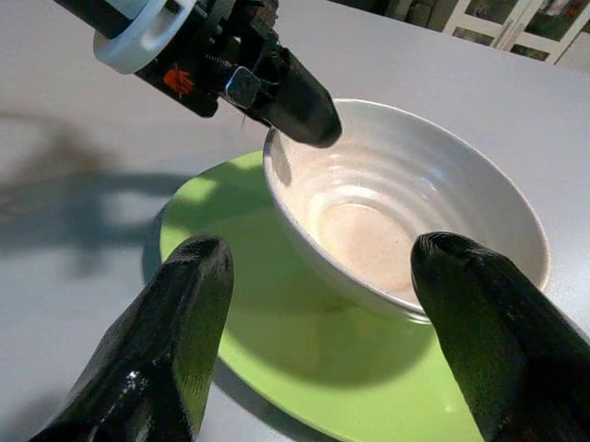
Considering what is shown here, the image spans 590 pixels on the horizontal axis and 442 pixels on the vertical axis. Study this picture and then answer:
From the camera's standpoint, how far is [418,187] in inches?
9.04

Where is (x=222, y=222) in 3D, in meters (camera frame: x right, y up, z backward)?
(-0.039, -0.004, -0.213)

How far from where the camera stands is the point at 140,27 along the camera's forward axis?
120 mm

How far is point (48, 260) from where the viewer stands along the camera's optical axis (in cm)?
18.1

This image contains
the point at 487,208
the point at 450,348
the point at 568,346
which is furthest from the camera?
the point at 487,208

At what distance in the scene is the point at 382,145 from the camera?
0.229 meters

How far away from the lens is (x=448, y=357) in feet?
0.288

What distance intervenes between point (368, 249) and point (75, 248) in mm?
154

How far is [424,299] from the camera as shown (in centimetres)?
10.0

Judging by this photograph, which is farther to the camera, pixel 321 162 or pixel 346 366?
pixel 321 162

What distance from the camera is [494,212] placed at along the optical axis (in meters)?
0.204

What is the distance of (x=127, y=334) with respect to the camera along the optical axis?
2.39 inches

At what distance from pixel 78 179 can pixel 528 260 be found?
0.244 metres

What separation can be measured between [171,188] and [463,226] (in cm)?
17.4

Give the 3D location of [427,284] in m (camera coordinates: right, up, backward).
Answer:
(0.035, -0.018, -0.095)

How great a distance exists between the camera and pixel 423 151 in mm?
226

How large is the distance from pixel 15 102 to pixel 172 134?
0.102m

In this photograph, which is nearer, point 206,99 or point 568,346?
point 568,346

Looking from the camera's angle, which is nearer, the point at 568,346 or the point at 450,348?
the point at 568,346

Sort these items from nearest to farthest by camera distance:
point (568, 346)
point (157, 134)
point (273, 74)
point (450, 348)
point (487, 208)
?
1. point (568, 346)
2. point (450, 348)
3. point (273, 74)
4. point (487, 208)
5. point (157, 134)

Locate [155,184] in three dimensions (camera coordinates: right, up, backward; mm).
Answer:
(-83, 19, -231)

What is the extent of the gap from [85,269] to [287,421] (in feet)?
0.388

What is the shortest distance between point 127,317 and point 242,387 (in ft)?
0.362
